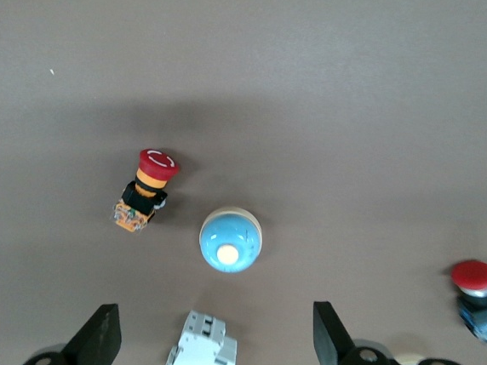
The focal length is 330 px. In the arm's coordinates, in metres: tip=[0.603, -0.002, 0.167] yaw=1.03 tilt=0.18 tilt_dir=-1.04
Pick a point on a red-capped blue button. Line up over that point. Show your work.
Red-capped blue button: pixel (478, 299)
Spot straight below the gripper: (239, 201)
Error right in the picture ≈ 0.233 m
Error up in the picture ≈ -0.090 m
Picture right, in the arm's axes = (cos(yaw), sin(yaw)) = (cos(1.03), sin(1.03)) = (0.515, 0.857)
Picture up, in the arm's axes = (-sin(yaw), cos(yaw)) = (-0.857, 0.515)
Move = error right × picture right + error up × picture up = 0.233 × (0.515, 0.857) + (-0.090) × (-0.857, 0.515) = (0.197, 0.153) m
Target = tip + move = (0.603, -0.002) + (0.197, 0.153) = (0.800, 0.151) m
Length of the move = √(0.197² + 0.153²) = 0.249 m
Lined up before the move (within 0.02 m)? 0.249 ≥ 0.02, so no
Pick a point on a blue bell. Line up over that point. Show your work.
Blue bell: pixel (231, 240)
Spot straight below the gripper: (239, 201)
Error right in the picture ≈ -0.006 m
Error up in the picture ≈ -0.027 m
Picture right, in the arm's axes = (cos(yaw), sin(yaw)) = (cos(1.03), sin(1.03)) = (0.515, 0.857)
Picture up, in the arm's axes = (-sin(yaw), cos(yaw)) = (-0.857, 0.515)
Move = error right × picture right + error up × picture up = -0.006 × (0.515, 0.857) + (-0.027) × (-0.857, 0.515) = (0.020, -0.019) m
Target = tip + move = (0.603, -0.002) + (0.020, -0.019) = (0.623, -0.021) m
Length of the move = √(0.020² + (-0.019)²) = 0.028 m
Lined up before the move (within 0.02 m)? 0.028 ≥ 0.02, so no
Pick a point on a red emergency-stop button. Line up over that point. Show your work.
Red emergency-stop button: pixel (145, 200)
Spot straight below the gripper: (239, 201)
Error right in the picture ≈ -0.087 m
Error up in the picture ≈ 0.009 m
Picture right, in the arm's axes = (cos(yaw), sin(yaw)) = (cos(1.03), sin(1.03)) = (0.515, 0.857)
Picture up, in the arm's axes = (-sin(yaw), cos(yaw)) = (-0.857, 0.515)
Move = error right × picture right + error up × picture up = -0.087 × (0.515, 0.857) + 0.009 × (-0.857, 0.515) = (-0.053, -0.070) m
Target = tip + move = (0.603, -0.002) + (-0.053, -0.070) = (0.550, -0.072) m
Length of the move = √((-0.053)² + (-0.070)²) = 0.088 m
Lined up before the move (within 0.02 m)? 0.088 ≥ 0.02, so no
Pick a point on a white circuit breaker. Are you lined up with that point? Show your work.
White circuit breaker: pixel (203, 353)
Spot straight below the gripper: (239, 201)
Error right in the picture ≈ -0.039 m
Error up in the picture ≈ -0.161 m
Picture right, in the arm's axes = (cos(yaw), sin(yaw)) = (cos(1.03), sin(1.03)) = (0.515, 0.857)
Picture up, in the arm's axes = (-sin(yaw), cos(yaw)) = (-0.857, 0.515)
Move = error right × picture right + error up × picture up = -0.039 × (0.515, 0.857) + (-0.161) × (-0.857, 0.515) = (0.118, -0.116) m
Target = tip + move = (0.603, -0.002) + (0.118, -0.116) = (0.721, -0.118) m
Length of the move = √(0.118² + (-0.116)²) = 0.165 m
Lined up (within 0.02 m)? 0.165 ≥ 0.02, so no
